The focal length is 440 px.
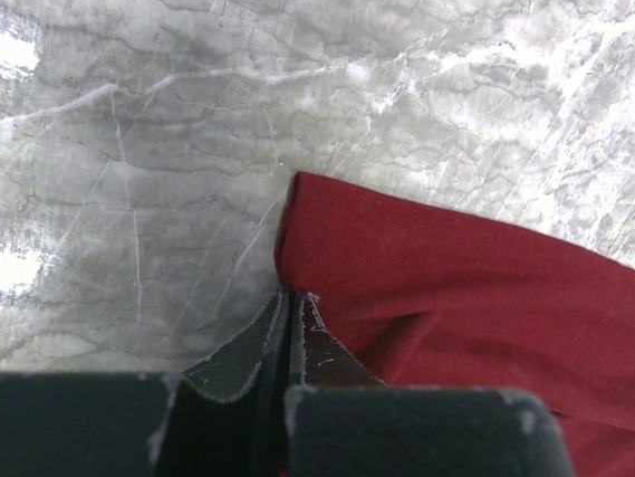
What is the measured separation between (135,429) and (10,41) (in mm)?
110

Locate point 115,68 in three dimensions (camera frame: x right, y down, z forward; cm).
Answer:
(-5.2, -4.4, 11.2)

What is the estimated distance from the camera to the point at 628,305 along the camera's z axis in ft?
0.759

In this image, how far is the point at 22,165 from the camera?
0.110 m

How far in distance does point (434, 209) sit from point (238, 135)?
0.080 metres

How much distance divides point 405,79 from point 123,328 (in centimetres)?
12.1

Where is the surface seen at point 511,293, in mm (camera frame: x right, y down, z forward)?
(86, 24, 193)

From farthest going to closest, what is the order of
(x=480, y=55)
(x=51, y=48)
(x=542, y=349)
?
1. (x=542, y=349)
2. (x=480, y=55)
3. (x=51, y=48)

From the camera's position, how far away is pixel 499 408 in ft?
0.105

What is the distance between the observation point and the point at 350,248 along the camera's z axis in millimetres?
156

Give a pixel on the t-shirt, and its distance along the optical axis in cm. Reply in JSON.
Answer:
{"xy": [459, 292], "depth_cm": 18.0}

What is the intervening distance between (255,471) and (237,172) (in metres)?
0.091

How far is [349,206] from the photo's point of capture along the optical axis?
152 millimetres

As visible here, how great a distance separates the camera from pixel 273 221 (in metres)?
0.143

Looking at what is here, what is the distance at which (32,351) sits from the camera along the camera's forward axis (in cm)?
12.4

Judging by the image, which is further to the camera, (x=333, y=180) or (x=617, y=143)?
(x=617, y=143)

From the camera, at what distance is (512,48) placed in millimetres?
161

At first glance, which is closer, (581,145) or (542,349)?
(581,145)
